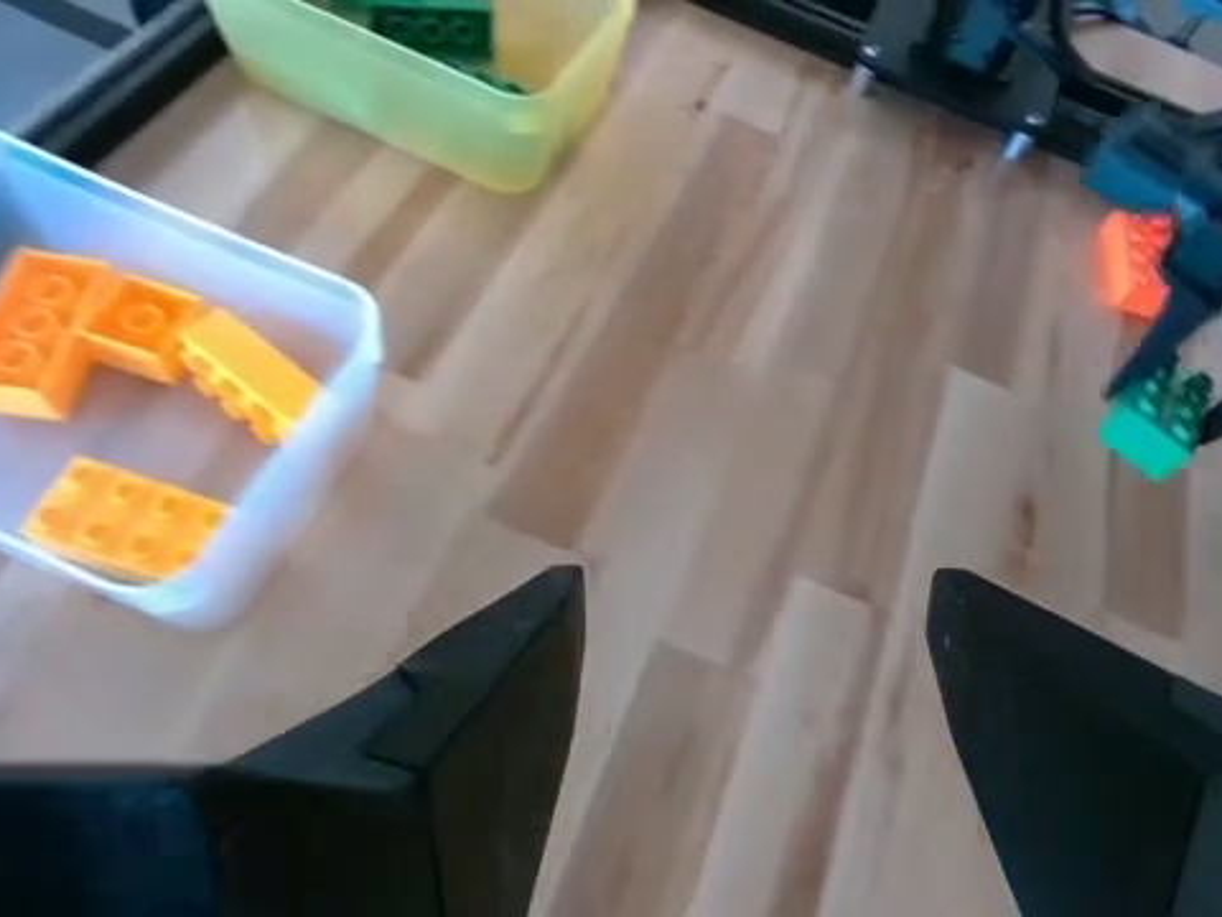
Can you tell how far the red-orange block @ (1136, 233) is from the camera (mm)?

approximately 464 mm

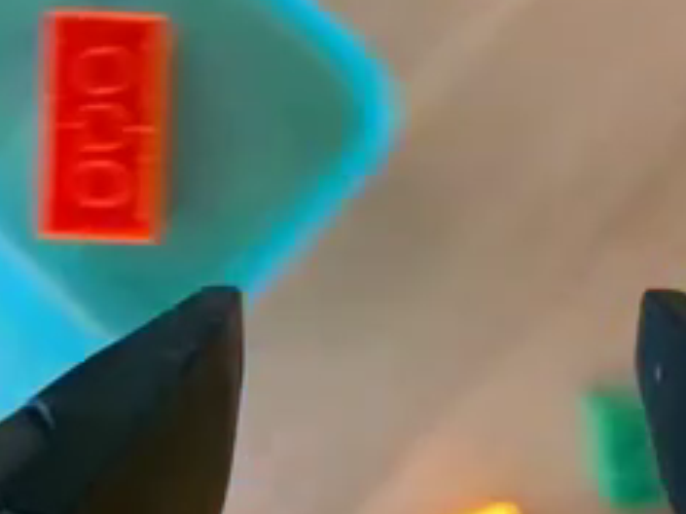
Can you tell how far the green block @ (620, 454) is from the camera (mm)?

approximately 290 mm

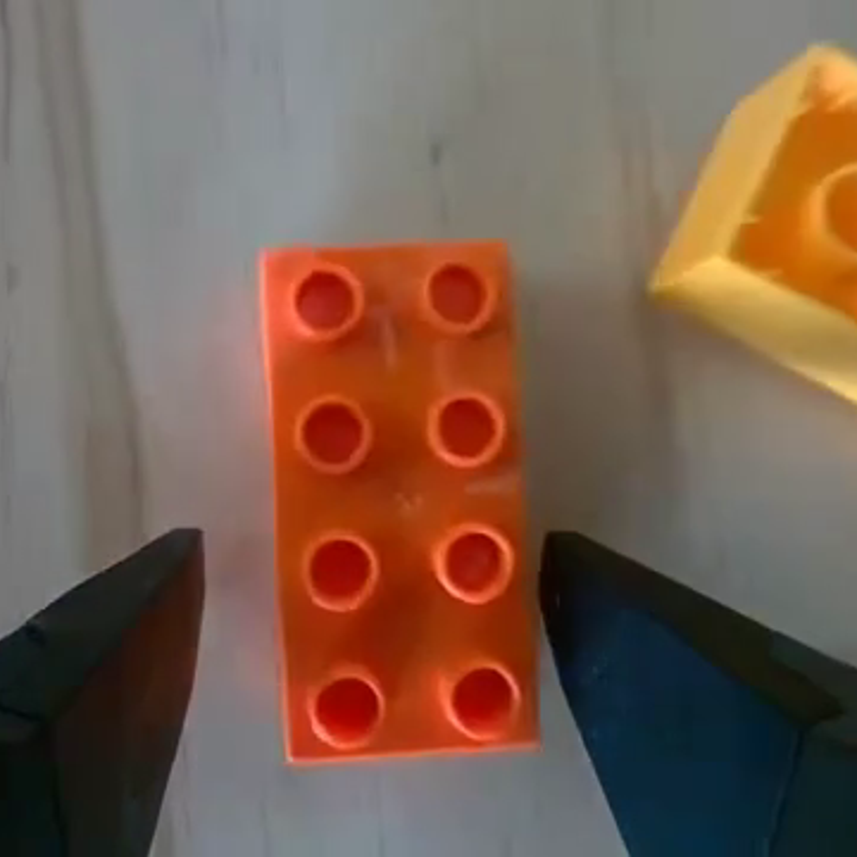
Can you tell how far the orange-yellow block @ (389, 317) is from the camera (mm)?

approximately 93 mm

